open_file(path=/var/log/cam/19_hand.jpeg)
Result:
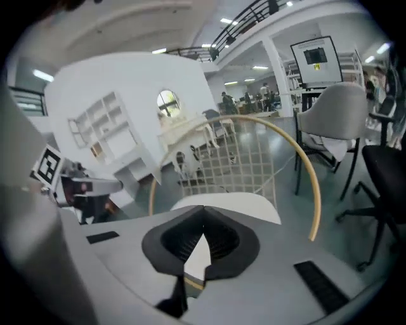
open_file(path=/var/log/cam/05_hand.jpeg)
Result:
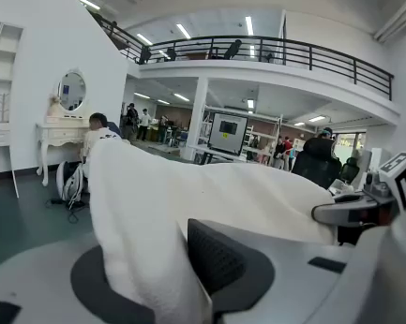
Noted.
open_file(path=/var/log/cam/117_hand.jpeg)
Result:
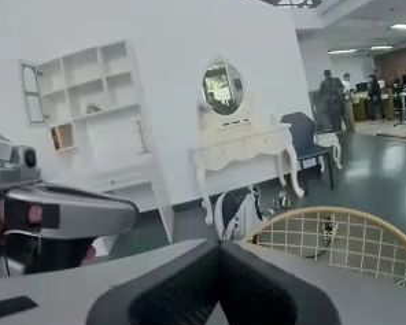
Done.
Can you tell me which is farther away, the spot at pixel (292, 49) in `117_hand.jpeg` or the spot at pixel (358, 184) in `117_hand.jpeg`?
The spot at pixel (292, 49) in `117_hand.jpeg`
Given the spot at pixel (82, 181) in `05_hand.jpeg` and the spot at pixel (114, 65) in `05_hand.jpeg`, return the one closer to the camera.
The spot at pixel (82, 181) in `05_hand.jpeg`
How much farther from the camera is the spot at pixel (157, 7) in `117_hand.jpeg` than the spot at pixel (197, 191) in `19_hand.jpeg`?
0.678 meters
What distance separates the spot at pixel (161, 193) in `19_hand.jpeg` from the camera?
Approx. 1.338 meters
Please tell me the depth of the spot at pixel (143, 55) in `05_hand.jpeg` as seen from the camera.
Approx. 3.810 meters
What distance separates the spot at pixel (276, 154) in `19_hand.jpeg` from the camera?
Approx. 1.118 meters
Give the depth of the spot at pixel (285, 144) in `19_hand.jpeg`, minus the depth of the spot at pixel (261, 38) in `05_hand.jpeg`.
-1.527 meters
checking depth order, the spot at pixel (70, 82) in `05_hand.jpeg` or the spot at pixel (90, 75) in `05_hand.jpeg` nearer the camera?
The spot at pixel (70, 82) in `05_hand.jpeg`
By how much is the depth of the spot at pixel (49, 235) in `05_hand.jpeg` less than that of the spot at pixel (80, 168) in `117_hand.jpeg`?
1.389 meters
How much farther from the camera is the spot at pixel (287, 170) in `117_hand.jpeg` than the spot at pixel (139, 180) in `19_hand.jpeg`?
0.369 meters
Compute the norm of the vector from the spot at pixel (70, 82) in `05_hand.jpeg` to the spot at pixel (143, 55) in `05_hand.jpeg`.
Approx. 3.681 meters
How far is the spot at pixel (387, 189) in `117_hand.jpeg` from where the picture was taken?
Approx. 1.523 meters
